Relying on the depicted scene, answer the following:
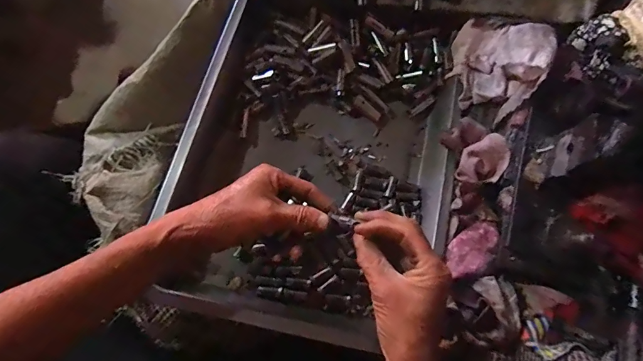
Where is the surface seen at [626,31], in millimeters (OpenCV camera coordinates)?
(245, -120, 286)

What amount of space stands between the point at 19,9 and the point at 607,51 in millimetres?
1286

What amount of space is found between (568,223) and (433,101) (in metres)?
0.20

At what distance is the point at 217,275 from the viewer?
1.319 ft

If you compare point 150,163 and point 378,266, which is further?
point 150,163

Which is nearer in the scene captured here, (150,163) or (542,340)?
(542,340)

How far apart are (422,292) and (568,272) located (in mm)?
173

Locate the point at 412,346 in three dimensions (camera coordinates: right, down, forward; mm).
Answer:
(67, 120, 278)

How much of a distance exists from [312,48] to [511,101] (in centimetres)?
23.7

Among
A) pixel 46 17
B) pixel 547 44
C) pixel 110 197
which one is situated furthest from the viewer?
pixel 46 17

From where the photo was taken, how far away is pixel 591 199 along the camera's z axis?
1.082ft

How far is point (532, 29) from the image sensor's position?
394 mm

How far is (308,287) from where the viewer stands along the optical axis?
39.6cm

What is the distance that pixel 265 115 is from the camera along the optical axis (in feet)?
1.47

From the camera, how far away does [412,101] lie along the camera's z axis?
46.1 cm

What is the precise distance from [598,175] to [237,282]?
356 mm

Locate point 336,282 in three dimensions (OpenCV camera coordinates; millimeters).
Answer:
(17, 105, 400)

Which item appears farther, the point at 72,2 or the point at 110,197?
the point at 72,2

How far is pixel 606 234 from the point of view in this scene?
32.3cm

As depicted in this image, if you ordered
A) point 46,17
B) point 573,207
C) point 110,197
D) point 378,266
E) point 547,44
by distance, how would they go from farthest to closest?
1. point 46,17
2. point 110,197
3. point 547,44
4. point 573,207
5. point 378,266

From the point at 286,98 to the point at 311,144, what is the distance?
6.2 centimetres

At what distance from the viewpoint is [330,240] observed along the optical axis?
409mm

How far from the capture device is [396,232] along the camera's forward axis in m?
0.30
